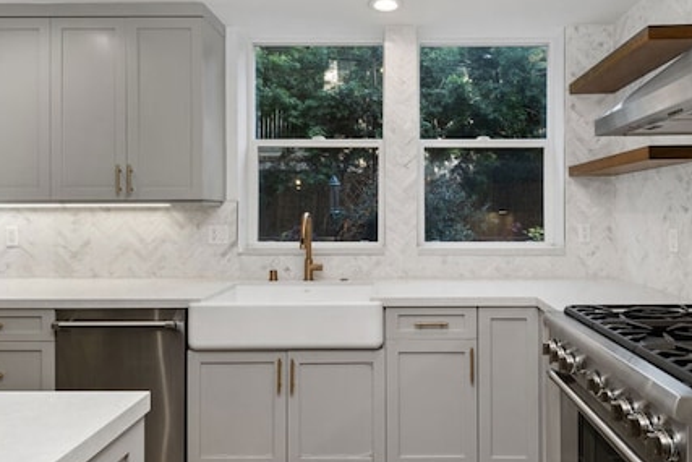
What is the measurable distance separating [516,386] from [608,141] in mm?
1471

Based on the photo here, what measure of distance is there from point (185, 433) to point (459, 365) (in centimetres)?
130

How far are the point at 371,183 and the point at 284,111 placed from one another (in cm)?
70

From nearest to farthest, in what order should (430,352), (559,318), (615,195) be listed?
(559,318) → (430,352) → (615,195)

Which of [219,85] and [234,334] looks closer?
[234,334]

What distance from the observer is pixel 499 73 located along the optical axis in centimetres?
333

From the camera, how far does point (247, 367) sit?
2.68 m

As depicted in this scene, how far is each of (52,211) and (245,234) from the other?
1092 millimetres

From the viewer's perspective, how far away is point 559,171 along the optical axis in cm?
321

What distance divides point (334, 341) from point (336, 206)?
1.02 m

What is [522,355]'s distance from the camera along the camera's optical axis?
8.47 feet

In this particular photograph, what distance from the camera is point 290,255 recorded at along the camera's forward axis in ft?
10.9

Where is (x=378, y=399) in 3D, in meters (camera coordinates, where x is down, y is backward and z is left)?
(0.78, -2.65, -0.16)

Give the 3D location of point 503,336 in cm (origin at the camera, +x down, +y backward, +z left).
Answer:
(49, -259, -73)

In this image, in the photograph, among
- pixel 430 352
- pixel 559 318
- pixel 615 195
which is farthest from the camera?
pixel 615 195

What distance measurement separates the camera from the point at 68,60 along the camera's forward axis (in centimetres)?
302

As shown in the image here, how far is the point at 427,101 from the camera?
11.0 ft

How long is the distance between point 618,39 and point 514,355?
1.85 m

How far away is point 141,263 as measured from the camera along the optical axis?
3375 mm

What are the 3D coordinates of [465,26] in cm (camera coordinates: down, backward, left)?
(-117, -313, -69)

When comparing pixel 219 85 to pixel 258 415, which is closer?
pixel 258 415

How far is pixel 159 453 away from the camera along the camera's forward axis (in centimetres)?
273

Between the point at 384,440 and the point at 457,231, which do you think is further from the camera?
the point at 457,231
